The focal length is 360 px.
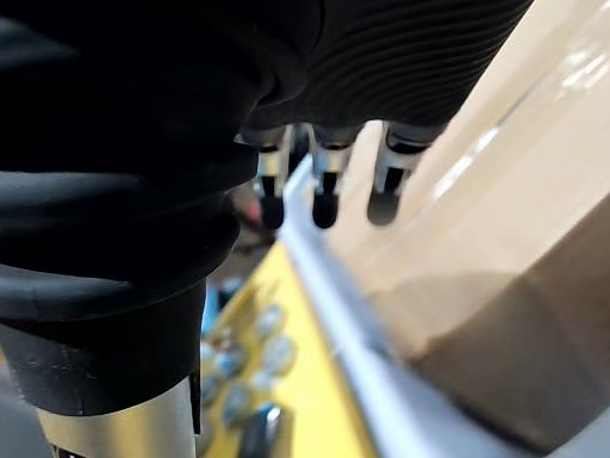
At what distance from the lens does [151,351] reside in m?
0.064

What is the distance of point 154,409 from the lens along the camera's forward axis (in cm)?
6.9

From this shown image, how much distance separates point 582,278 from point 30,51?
198 mm

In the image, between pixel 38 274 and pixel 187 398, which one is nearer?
pixel 38 274

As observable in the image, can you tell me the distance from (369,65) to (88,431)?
3.56 inches

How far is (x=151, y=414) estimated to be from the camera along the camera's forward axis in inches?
2.72

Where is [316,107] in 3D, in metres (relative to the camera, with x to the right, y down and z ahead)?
(0.003, -0.029, 0.089)

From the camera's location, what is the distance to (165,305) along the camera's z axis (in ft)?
0.205

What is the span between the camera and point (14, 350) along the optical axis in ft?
0.190

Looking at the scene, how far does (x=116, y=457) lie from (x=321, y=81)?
8.9cm

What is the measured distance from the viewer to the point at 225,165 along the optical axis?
0.060 metres

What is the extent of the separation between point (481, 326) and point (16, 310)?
0.564 feet

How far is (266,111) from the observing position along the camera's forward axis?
90mm

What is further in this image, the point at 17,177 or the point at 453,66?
the point at 453,66

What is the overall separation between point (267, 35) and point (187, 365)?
6.3 centimetres

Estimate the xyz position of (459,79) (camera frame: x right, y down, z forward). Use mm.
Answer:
(33, -31, 82)

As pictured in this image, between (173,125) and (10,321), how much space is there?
0.138ft

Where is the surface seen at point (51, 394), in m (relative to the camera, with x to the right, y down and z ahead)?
(-0.046, 0.030, 0.061)

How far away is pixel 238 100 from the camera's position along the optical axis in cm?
5.9

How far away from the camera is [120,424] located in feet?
0.216

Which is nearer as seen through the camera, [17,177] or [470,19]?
[17,177]
